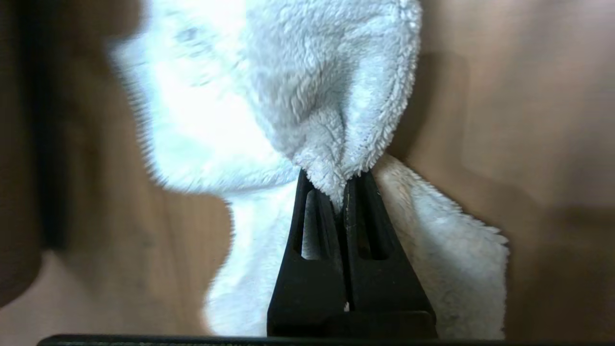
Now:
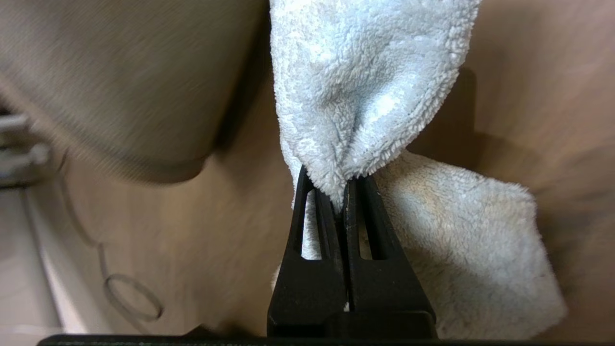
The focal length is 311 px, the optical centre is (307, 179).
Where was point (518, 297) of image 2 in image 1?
out of view
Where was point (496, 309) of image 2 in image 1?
out of view
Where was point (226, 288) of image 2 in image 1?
out of view
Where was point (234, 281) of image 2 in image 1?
out of view
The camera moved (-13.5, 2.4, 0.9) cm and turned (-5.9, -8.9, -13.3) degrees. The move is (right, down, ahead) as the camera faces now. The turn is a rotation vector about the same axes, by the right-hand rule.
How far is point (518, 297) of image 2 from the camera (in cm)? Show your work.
In image 1: out of view, so can't triangulate
Depth ≈ 12.6 cm
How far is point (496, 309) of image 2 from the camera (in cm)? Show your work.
In image 1: out of view, so can't triangulate
Depth ≈ 12.7 cm
